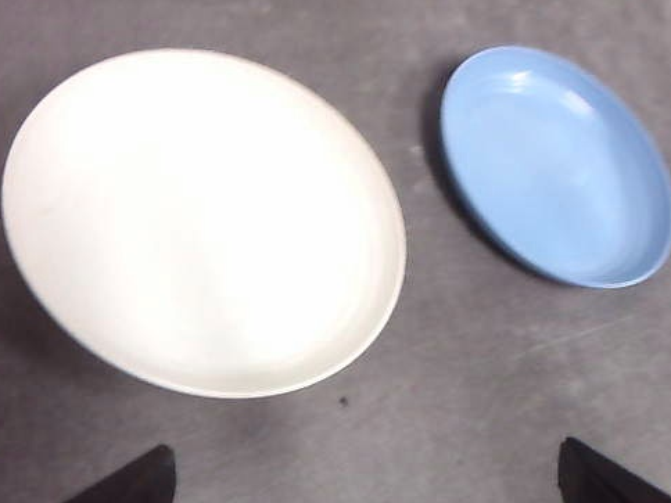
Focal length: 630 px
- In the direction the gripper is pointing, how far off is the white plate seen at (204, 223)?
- 9.1 inches
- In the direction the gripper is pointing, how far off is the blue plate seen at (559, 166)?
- 14.9 inches
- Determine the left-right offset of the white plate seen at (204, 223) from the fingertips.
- left: 3.6 inches
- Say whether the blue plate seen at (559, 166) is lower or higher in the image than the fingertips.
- higher
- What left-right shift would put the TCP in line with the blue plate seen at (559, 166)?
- right: 5.6 inches
